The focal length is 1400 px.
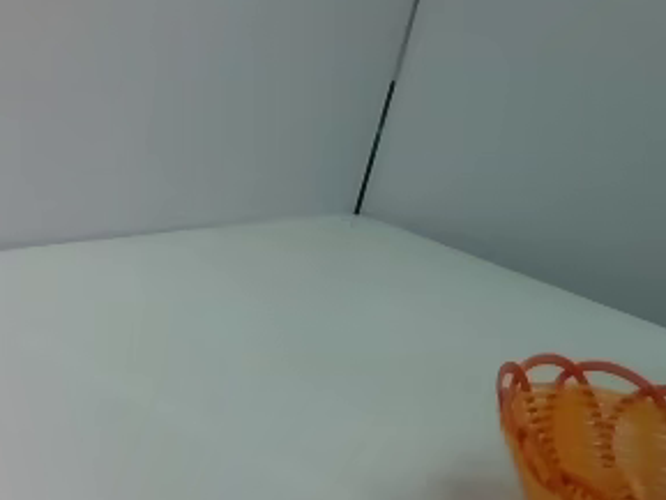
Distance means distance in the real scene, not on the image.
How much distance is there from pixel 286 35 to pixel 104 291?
0.743 feet

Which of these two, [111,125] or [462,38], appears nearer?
[111,125]

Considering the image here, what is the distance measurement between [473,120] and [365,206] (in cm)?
9.2

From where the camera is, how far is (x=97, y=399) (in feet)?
1.60

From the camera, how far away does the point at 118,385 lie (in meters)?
0.51

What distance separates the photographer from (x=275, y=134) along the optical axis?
2.623 ft

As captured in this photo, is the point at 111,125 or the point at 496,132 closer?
the point at 111,125

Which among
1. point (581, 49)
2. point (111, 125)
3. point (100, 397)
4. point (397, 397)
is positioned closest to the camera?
point (100, 397)

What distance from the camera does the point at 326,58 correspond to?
0.82m

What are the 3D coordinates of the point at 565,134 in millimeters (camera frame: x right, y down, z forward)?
(143, -71, 864)

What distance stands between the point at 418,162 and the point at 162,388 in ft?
1.38

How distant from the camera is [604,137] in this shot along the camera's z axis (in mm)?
853

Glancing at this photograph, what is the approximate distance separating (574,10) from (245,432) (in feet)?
1.48

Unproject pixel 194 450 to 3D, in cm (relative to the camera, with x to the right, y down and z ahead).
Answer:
(-4.6, 6.7, 46.8)

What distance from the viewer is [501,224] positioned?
886mm

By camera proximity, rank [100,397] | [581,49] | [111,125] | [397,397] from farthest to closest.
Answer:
[581,49]
[111,125]
[397,397]
[100,397]

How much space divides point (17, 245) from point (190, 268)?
0.09m

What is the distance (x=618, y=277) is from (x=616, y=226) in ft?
0.10

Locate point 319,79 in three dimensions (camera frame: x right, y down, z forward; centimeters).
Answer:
(-0.8, -9.9, 82.3)

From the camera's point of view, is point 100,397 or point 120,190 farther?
point 120,190

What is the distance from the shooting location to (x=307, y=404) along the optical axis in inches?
21.19

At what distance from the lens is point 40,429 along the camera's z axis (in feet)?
1.49

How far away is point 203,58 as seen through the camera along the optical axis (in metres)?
0.72
